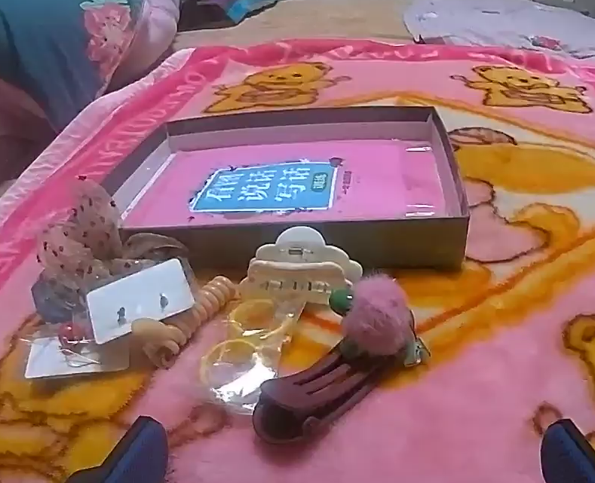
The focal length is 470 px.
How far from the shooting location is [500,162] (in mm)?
426

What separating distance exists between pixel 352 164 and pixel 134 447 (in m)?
0.379

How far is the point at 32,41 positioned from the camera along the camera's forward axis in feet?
1.771

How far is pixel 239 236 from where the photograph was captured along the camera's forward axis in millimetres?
308

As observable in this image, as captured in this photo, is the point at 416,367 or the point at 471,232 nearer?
the point at 416,367

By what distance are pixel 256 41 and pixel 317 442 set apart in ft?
3.397

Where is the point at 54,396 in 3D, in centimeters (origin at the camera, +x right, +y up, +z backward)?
(-15.2, -8.9, -24.5)

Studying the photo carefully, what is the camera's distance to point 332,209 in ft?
1.232

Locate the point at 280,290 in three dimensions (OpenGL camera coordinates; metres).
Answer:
(-0.010, -0.029, -0.279)

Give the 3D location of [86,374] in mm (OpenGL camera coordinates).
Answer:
(-129, -75, -249)

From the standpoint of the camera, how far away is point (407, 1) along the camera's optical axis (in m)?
1.474

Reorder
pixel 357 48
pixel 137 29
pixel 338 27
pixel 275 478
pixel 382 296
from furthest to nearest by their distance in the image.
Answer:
pixel 338 27
pixel 357 48
pixel 137 29
pixel 382 296
pixel 275 478

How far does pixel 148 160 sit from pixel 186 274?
242 mm

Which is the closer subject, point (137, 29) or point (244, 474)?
point (244, 474)

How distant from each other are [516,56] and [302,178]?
57.0 cm

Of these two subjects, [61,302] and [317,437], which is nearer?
[317,437]

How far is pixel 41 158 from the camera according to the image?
1.854 ft

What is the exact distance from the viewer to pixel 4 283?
1.176ft

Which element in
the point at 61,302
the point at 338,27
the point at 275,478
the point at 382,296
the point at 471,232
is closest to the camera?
the point at 275,478

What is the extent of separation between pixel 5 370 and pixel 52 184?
32.5cm

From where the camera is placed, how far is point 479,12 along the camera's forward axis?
1.232 meters

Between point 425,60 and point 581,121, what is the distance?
309 millimetres

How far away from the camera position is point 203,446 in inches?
8.27
